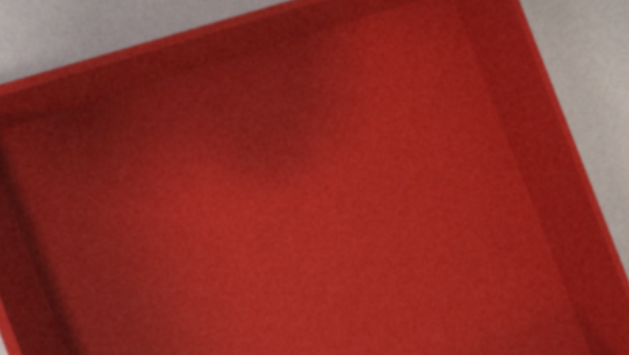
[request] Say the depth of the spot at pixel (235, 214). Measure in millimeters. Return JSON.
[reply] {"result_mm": 232}
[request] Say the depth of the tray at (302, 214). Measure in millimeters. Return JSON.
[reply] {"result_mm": 238}
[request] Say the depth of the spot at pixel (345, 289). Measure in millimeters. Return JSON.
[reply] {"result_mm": 240}
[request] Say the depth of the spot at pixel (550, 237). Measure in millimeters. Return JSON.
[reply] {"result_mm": 258}
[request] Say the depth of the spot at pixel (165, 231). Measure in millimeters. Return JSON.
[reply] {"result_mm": 226}
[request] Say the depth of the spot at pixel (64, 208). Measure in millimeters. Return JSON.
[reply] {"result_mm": 219}
